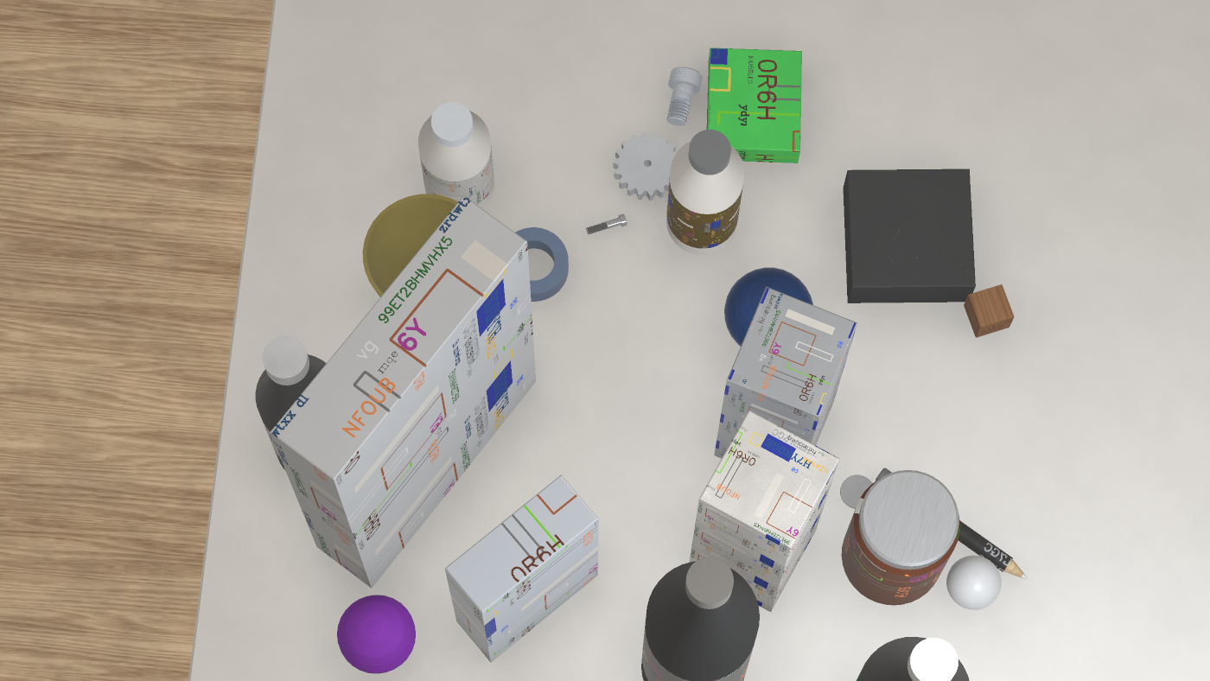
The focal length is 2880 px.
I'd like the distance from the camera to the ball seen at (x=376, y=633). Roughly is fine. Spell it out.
seven feet
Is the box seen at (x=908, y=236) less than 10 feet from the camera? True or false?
true
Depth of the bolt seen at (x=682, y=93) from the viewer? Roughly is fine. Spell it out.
seven feet
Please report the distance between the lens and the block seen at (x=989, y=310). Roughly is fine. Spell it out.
seven feet
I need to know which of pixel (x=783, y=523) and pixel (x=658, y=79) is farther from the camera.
pixel (x=658, y=79)
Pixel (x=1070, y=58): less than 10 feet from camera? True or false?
true
